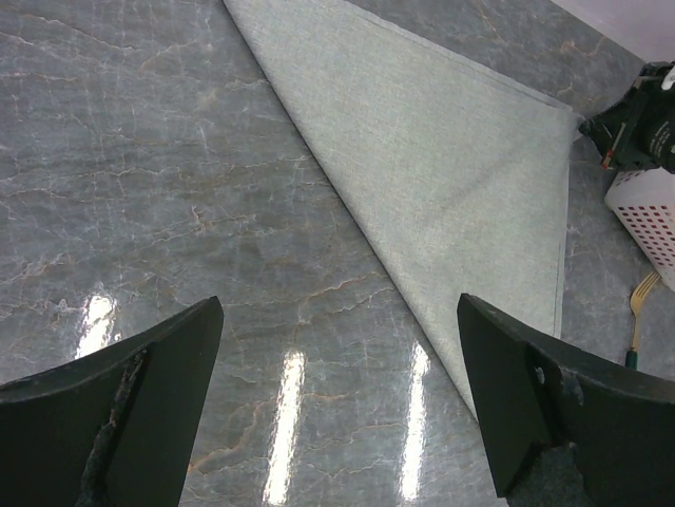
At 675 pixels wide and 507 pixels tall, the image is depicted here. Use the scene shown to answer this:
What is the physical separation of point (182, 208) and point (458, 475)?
36.0cm

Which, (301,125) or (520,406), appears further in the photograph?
(301,125)

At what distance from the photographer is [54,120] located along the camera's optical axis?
0.29 m

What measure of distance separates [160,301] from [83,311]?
51 mm

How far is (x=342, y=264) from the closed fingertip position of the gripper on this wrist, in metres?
0.23

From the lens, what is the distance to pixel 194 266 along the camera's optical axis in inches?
12.71

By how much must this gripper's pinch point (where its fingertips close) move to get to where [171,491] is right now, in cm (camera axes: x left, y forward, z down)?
(4.3, -4.2, 4.3)

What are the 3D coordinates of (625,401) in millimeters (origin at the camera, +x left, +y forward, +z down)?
(-42, 61, 22)

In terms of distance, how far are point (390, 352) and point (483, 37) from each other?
0.38 meters

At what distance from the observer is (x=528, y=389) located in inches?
3.67

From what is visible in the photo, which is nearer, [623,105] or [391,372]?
[391,372]

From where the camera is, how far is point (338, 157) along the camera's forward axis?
0.38 metres

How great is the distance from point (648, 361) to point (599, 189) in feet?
0.79

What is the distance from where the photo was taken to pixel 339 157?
14.90 inches

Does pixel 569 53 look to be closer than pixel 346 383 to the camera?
No

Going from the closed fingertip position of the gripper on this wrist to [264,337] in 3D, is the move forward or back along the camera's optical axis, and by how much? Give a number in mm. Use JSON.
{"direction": "forward", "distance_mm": 191}

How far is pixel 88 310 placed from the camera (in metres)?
0.29

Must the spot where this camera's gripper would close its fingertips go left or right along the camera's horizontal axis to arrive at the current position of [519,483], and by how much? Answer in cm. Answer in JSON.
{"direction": "right", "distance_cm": 4.4}

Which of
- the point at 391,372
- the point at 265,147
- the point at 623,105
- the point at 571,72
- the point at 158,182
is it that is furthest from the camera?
the point at 571,72

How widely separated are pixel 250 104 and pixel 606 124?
378 mm

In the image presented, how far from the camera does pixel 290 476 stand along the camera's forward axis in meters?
0.34

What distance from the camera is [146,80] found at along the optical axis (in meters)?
0.32

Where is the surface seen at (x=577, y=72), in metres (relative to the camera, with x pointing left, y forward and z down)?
(-0.313, 0.547, -0.244)

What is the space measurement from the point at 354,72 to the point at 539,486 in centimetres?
38.4

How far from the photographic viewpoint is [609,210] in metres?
0.55

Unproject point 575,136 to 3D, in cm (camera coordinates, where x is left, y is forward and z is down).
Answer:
(-30.0, 53.0, -15.3)

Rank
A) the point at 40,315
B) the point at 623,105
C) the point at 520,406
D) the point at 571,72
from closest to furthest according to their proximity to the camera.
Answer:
1. the point at 520,406
2. the point at 40,315
3. the point at 623,105
4. the point at 571,72
